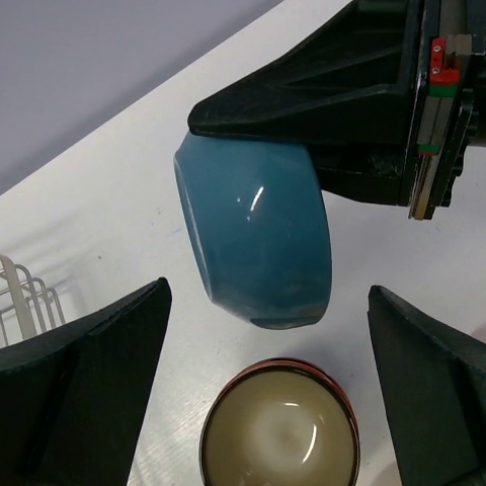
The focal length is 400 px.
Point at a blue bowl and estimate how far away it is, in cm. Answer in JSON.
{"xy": [255, 233], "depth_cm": 14.2}
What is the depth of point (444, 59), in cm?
11.1
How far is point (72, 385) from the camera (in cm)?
8.3
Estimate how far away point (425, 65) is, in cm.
11.3
